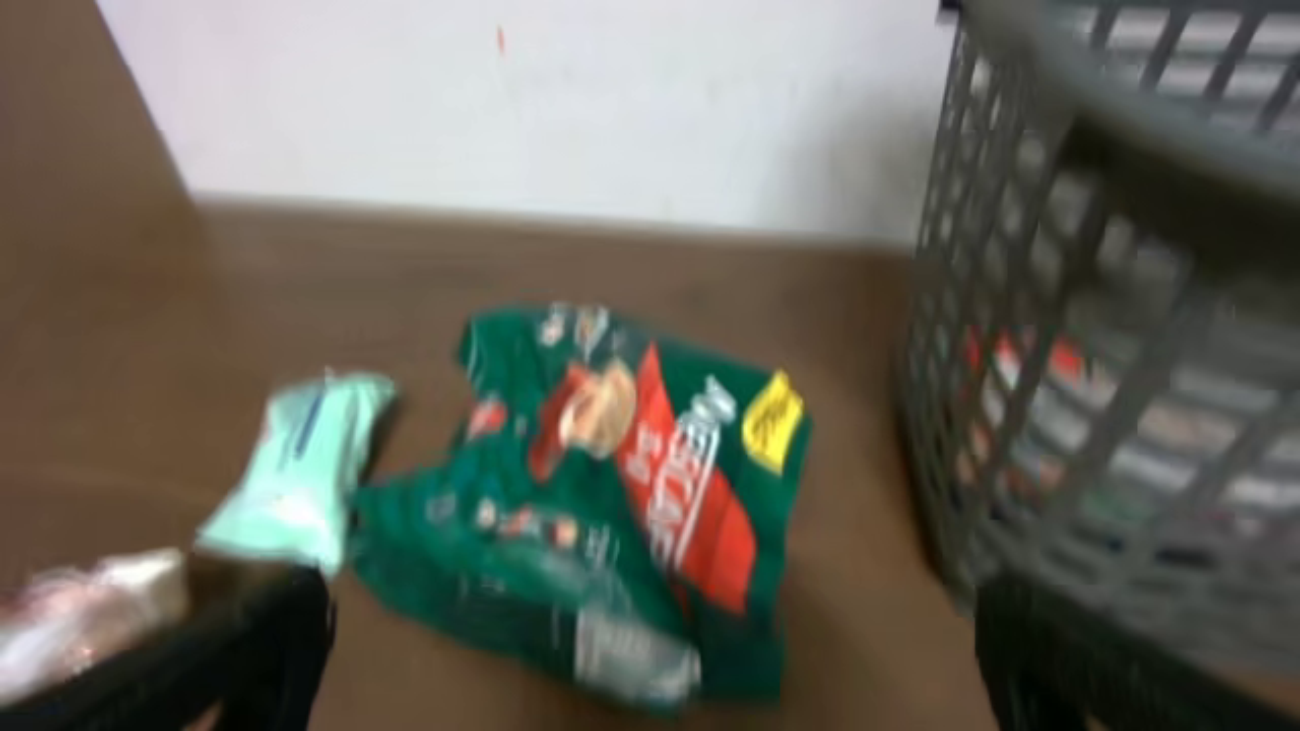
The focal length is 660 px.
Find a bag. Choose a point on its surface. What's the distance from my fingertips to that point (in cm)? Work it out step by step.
Where the fingertips would meet: at (648, 600), depth ≈ 9.5 cm
Bag: at (608, 488), depth ≈ 30.9 cm
Forward = object depth − fingertip depth = 30.9 − 9.5 = 21.4 cm
Right of the fingertips ≈ -2.1 cm
Down from the fingertips ≈ 2.3 cm
Distance = √(forward² + right² + down²) = √(21.4² + (-2.1)² + 2.3²) = 21.6 cm
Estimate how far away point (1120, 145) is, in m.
0.17
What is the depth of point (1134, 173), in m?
0.17
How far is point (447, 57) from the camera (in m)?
0.55
